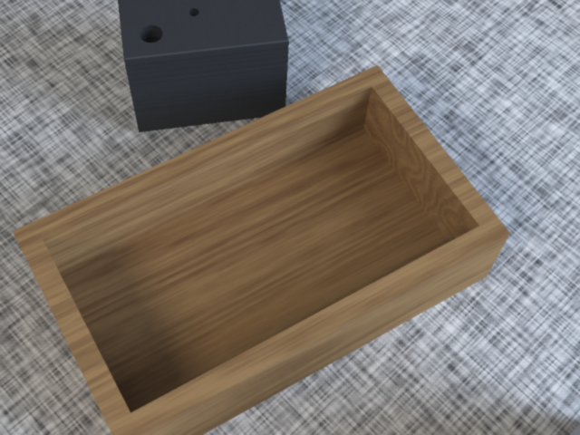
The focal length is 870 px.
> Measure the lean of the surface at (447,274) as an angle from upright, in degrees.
0 deg
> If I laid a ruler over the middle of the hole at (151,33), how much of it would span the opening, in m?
0.010 meters
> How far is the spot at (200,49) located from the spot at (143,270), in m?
0.094 meters
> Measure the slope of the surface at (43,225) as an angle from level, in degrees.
0 deg
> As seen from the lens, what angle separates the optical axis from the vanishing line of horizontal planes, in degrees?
61 deg
